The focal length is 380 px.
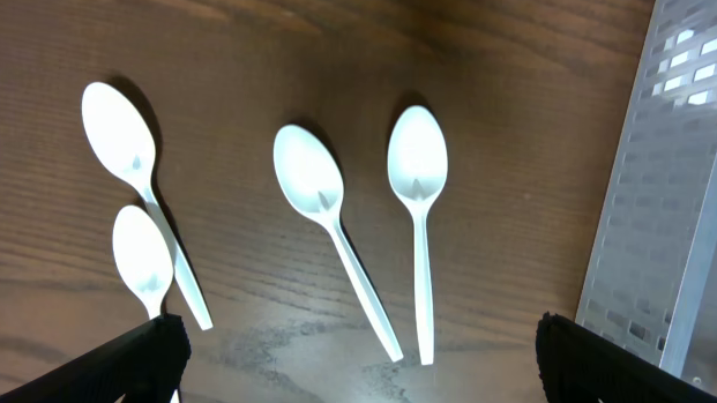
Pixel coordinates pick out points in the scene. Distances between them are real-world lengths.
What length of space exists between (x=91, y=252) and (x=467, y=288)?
0.249 meters

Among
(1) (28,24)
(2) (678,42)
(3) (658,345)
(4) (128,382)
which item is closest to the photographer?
(4) (128,382)

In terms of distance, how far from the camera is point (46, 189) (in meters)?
0.243

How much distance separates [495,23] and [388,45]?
7.1 centimetres

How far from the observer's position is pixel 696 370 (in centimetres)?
25.0

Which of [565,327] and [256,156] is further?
[256,156]

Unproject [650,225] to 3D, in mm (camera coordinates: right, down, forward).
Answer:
(156, 13, 199)

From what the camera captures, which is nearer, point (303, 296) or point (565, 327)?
point (565, 327)

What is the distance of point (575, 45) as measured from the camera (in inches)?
9.50

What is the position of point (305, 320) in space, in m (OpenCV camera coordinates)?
(-0.035, 0.079, 0.249)

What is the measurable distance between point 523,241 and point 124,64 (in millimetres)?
285

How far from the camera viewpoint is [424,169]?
234mm

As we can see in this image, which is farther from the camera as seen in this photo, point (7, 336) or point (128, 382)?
point (7, 336)

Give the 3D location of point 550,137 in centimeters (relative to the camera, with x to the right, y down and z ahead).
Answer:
(12.5, -4.1, 24.4)

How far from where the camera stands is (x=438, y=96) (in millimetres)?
242

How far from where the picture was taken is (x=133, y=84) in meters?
0.240

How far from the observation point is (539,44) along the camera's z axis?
0.790 ft

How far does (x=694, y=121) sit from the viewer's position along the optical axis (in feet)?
0.613

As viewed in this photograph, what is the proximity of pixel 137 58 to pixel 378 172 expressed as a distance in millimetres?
171

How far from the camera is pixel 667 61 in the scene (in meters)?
0.218

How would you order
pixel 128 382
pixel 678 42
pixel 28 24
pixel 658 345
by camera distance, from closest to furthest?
pixel 128 382
pixel 658 345
pixel 678 42
pixel 28 24

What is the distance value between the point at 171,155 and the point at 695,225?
0.945 feet

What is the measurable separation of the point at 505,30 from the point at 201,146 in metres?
0.210
